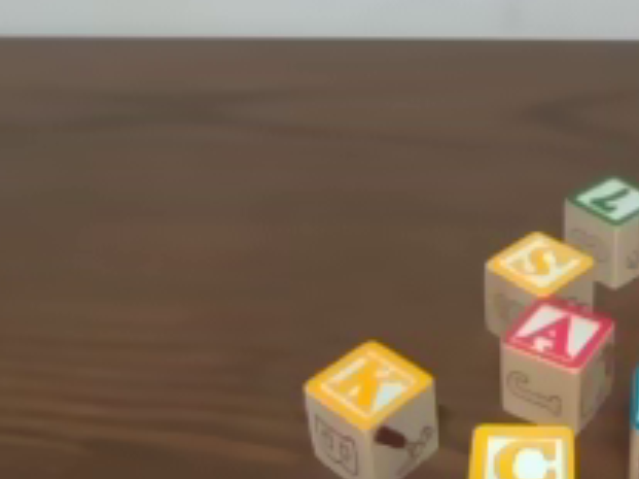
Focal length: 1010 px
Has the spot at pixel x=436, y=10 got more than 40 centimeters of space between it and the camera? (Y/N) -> Y
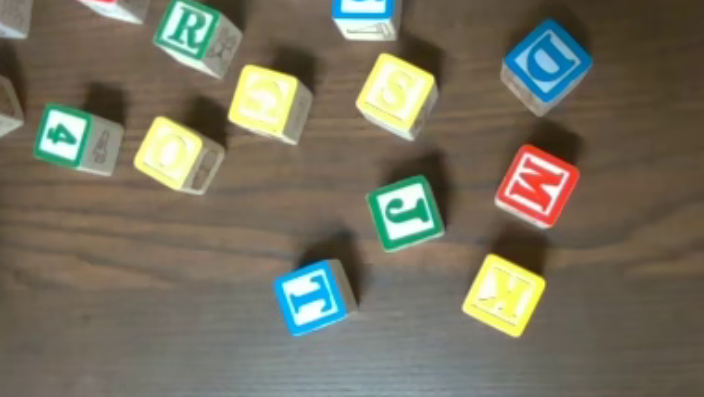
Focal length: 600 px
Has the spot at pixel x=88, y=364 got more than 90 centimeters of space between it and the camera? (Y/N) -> N
